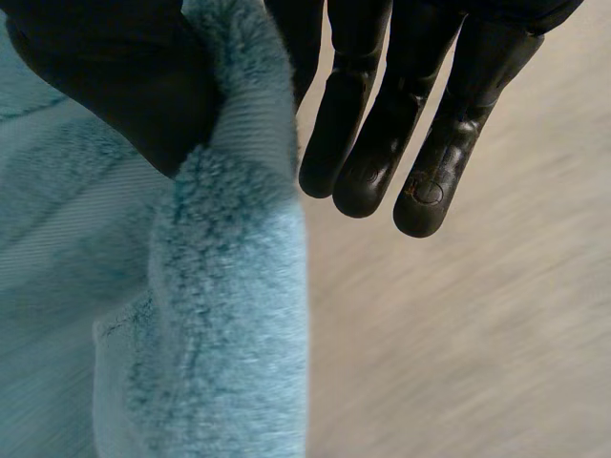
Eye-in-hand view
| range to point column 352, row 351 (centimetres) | 56.9 |
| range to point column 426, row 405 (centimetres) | 55.5 |
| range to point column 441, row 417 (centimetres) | 55.5 |
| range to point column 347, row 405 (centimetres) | 58.3 |
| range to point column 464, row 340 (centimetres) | 53.3 |
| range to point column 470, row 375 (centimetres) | 54.0 |
